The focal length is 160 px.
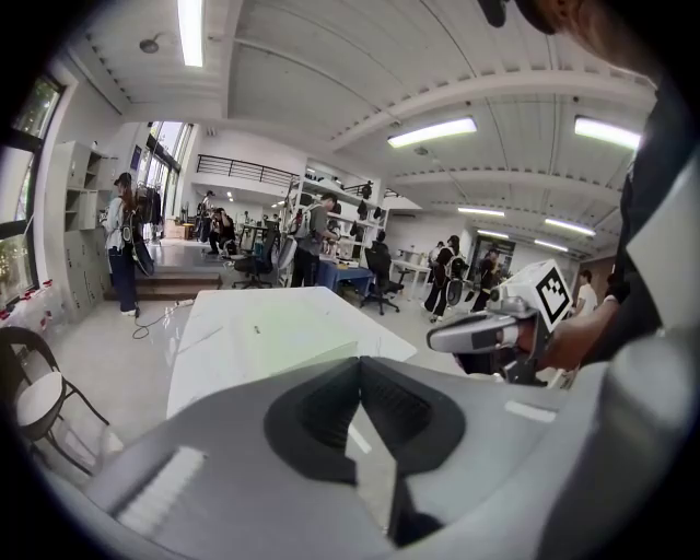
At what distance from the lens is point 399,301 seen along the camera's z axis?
3458mm

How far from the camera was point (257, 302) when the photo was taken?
2.206 feet

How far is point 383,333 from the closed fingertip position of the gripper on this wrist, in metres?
0.561

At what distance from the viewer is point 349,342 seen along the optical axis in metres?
0.440

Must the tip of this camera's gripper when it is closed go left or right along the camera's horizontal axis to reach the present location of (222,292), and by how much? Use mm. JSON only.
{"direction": "left", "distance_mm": 635}

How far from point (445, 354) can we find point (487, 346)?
2105mm

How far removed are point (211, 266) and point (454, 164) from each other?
15.891 ft

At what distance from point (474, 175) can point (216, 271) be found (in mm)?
5043

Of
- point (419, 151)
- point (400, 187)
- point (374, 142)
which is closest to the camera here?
point (419, 151)

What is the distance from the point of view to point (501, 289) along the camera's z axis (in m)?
0.193

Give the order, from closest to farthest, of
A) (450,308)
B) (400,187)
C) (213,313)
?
(213,313)
(450,308)
(400,187)

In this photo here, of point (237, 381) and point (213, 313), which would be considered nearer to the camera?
point (237, 381)

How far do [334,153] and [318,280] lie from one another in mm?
2602

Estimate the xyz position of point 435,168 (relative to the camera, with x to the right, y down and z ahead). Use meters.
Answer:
(1.747, -2.349, 2.943)

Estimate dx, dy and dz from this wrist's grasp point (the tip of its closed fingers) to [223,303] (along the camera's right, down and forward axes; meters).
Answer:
(-0.556, 0.053, 0.473)

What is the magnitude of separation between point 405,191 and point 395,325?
12.765 feet

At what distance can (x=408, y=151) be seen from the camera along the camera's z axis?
2577mm

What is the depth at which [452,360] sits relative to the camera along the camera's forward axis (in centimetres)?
169.0

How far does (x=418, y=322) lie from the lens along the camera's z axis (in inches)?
102.30

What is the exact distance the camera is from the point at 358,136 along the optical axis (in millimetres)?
2163

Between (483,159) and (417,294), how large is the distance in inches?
131.95

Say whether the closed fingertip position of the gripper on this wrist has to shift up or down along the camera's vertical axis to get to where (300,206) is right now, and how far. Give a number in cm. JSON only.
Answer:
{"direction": "up", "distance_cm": 117.0}

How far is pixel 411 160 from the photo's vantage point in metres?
2.874

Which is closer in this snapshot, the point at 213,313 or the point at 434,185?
the point at 213,313

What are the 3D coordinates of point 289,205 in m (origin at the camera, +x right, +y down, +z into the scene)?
(-1.140, -1.290, 2.648)

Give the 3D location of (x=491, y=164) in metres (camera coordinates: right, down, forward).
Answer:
(2.411, -2.003, 2.038)

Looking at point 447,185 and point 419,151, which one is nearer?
point 419,151
